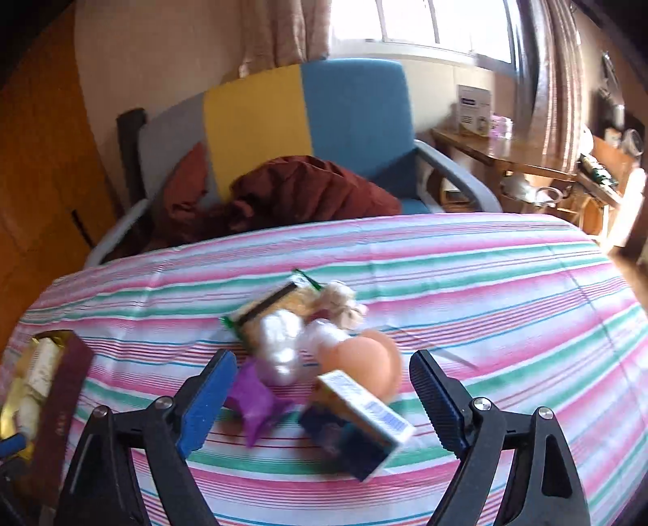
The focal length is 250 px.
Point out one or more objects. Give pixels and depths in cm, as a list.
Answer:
- tissue pack [357, 425]: 13.7 cm

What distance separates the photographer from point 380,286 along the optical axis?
295 mm

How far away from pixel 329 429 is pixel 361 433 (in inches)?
0.95

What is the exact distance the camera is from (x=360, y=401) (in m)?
0.144

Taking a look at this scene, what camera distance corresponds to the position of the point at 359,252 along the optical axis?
1.136 feet

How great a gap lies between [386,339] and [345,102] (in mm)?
834

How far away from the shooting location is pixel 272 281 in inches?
12.79

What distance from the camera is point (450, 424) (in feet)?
0.218

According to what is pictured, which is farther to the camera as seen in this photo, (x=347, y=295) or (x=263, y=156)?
(x=263, y=156)

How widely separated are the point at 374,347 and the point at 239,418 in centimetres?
13.7

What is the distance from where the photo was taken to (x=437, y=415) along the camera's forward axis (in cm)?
7.7

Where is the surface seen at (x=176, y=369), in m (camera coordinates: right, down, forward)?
(-0.164, 0.097, 0.234)

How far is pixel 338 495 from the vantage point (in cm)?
13.7

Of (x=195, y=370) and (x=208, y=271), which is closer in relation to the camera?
(x=195, y=370)

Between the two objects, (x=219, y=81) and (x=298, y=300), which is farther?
(x=219, y=81)

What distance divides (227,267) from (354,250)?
192 mm

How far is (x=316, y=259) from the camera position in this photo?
1.130 ft

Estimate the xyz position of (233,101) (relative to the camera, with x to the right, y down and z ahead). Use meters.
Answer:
(-0.325, -0.666, 0.690)
